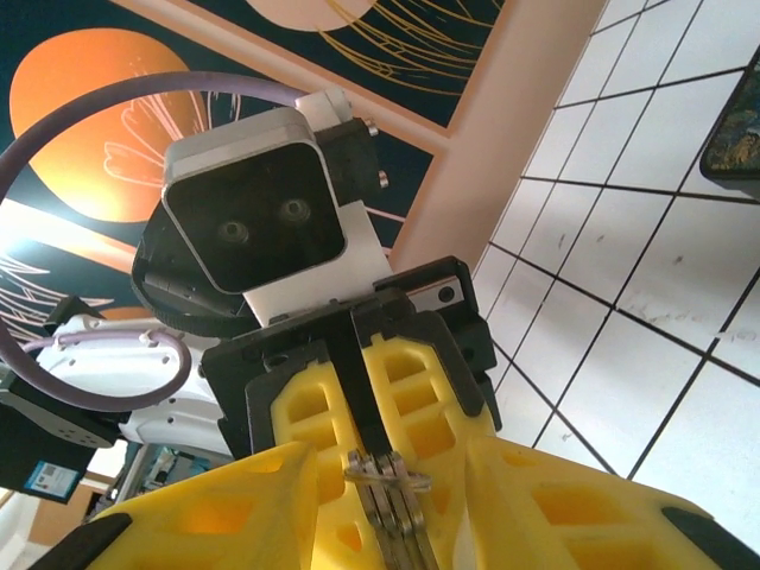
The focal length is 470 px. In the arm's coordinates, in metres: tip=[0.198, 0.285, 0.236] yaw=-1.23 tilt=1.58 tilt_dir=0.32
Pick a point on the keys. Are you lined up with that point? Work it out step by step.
Keys: at (390, 508)
Spot straight below the gripper: (420, 474)
Error right in the picture ≈ -0.010 m
Error up in the picture ≈ -0.002 m
Picture right, in the arm's axes = (cos(yaw), sin(yaw)) = (cos(-1.23), sin(-1.23)) = (0.334, -0.942)
Picture up, in the arm's axes = (-sin(yaw), cos(yaw)) = (0.942, 0.334)
Move = error right × picture right + error up × picture up = -0.010 × (0.334, -0.942) + (-0.002) × (0.942, 0.334) = (-0.005, 0.009) m
Target = tip + move = (0.198, 0.285) + (-0.005, 0.009) = (0.193, 0.294) m
Length of the move = √((-0.005)² + 0.009²) = 0.010 m
Lined up (within 0.02 m)? 0.010 < 0.02, so yes
